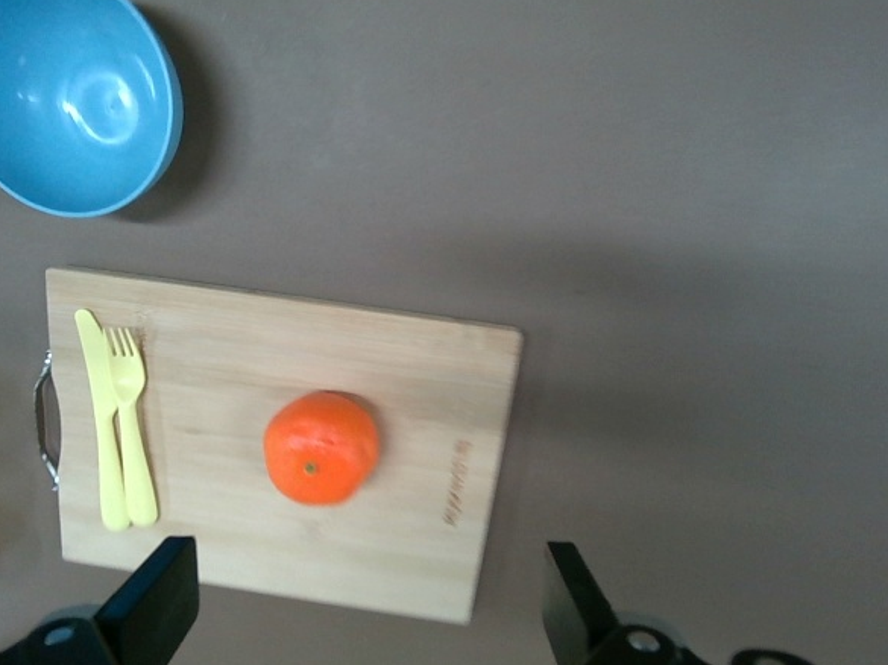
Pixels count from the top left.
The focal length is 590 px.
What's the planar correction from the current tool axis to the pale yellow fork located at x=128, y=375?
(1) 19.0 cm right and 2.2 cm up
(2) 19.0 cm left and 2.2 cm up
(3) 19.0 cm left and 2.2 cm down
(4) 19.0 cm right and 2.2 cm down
2
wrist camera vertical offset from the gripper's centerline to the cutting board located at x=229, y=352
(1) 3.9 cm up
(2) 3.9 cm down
1
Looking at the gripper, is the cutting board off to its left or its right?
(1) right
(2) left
2
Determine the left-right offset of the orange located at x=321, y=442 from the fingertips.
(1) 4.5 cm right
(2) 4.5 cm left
2
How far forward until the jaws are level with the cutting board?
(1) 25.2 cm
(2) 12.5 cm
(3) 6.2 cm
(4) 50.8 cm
1
